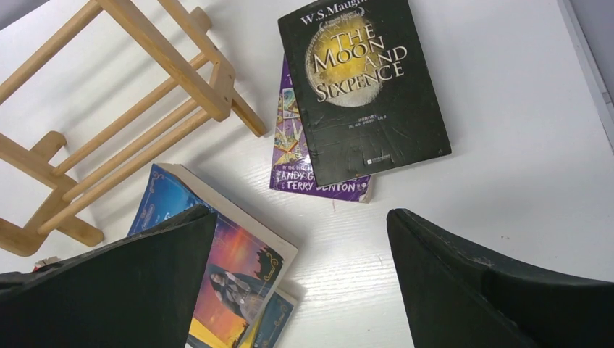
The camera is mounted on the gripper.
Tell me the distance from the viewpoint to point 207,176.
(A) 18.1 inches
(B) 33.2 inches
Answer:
(A) 18.1 inches
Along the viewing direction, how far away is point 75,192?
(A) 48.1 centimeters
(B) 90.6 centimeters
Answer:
(A) 48.1 centimeters
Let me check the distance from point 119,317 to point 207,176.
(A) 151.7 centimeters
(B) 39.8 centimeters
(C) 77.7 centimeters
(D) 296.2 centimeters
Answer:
(B) 39.8 centimeters
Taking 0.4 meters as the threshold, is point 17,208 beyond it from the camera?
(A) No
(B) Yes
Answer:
(B) Yes
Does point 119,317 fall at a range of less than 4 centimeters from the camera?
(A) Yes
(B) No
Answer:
(B) No
